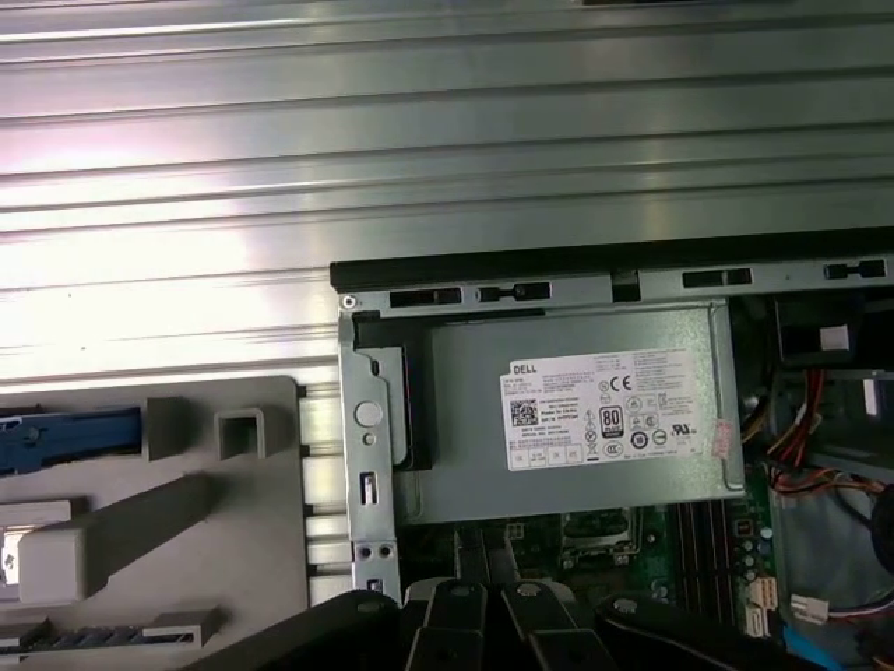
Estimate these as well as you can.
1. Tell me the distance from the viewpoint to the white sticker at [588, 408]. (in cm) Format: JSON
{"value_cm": 21.6}
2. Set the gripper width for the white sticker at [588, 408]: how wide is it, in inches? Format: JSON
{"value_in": 1.7}
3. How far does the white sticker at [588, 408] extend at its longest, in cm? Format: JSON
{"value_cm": 7.7}
